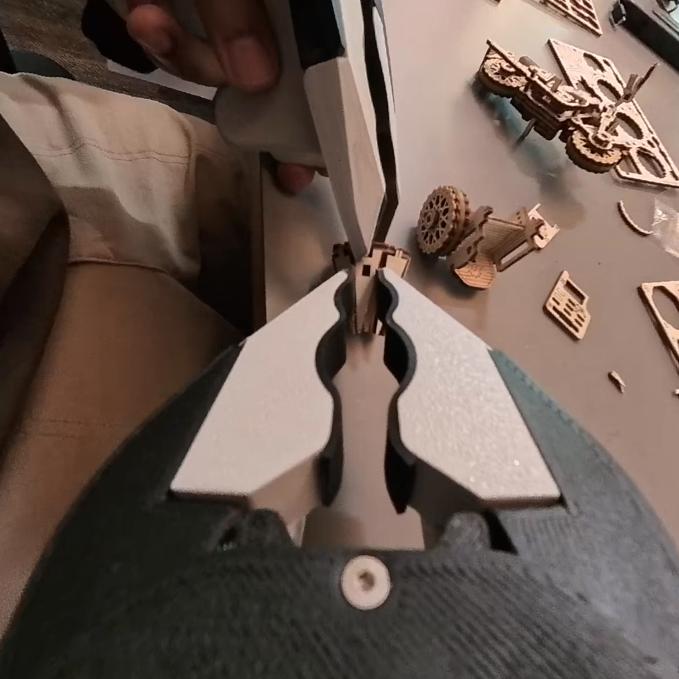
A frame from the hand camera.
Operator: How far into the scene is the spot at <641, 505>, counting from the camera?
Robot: 0.06 meters
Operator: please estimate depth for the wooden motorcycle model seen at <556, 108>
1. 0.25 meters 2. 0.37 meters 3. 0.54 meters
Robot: 1
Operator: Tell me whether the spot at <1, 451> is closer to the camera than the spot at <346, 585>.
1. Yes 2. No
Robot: 2
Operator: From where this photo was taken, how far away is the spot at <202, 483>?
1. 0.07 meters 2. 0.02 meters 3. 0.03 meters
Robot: 1
